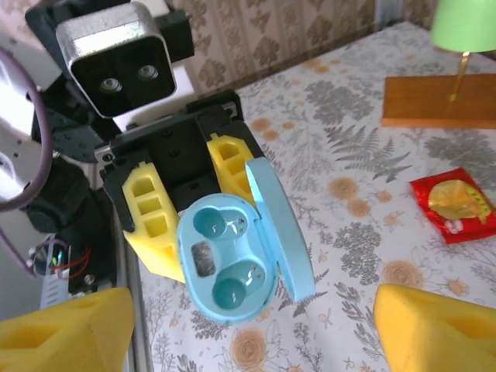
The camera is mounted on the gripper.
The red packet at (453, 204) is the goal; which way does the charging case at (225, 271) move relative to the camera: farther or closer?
farther
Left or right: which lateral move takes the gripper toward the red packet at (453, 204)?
right
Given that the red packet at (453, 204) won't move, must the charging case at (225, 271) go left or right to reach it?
right
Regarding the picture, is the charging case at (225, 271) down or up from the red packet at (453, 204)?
down
